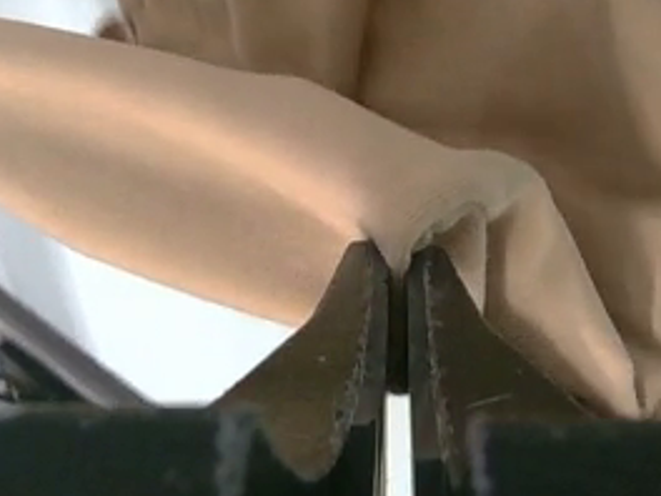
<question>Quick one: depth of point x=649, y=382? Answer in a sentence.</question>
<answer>From where the picture was taken, point x=649, y=382 is about 0.245 meters away.</answer>
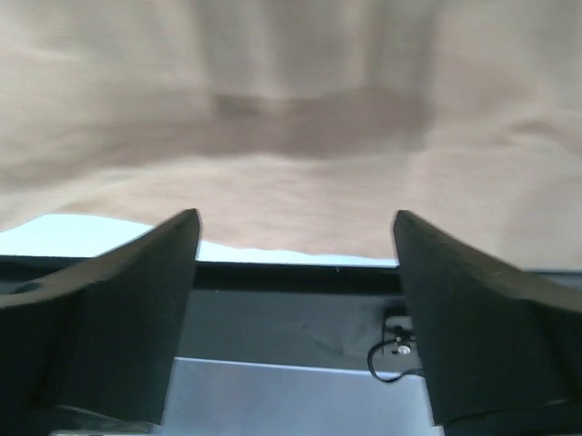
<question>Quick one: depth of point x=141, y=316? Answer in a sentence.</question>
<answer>From where the picture was taken, point x=141, y=316 is about 0.095 meters away.</answer>
